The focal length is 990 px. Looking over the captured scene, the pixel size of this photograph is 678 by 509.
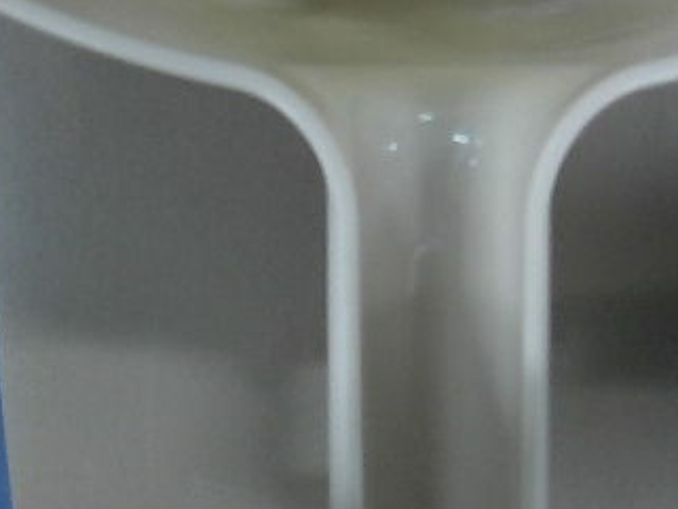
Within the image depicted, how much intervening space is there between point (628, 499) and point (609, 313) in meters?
0.04

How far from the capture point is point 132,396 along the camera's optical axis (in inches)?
8.73

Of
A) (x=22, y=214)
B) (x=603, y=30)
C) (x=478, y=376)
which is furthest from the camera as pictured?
(x=22, y=214)

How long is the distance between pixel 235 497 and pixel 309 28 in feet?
0.35

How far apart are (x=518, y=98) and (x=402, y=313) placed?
0.04 metres

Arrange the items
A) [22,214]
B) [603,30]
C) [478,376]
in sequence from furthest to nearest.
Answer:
[22,214]
[603,30]
[478,376]

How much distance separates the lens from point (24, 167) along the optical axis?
8.34 inches

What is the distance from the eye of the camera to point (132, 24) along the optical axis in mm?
175

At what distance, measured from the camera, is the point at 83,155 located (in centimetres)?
21.0

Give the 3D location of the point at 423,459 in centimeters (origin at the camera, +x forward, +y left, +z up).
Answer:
(15.7, -1.4, -3.3)

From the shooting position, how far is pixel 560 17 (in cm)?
19.4

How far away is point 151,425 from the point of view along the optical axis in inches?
8.79

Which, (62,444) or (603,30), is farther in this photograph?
(62,444)

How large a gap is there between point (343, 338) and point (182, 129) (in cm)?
7.8

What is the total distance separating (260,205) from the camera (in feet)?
0.69

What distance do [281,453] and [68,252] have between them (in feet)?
0.21

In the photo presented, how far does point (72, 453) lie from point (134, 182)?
65mm

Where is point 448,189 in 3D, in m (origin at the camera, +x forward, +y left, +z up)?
(0.159, -0.018, 0.010)

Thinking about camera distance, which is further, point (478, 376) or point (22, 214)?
point (22, 214)

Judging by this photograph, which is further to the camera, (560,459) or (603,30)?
(560,459)

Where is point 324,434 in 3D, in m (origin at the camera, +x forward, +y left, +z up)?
(0.221, 0.003, -0.041)

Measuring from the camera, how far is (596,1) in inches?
7.61

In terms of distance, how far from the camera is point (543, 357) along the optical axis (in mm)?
150
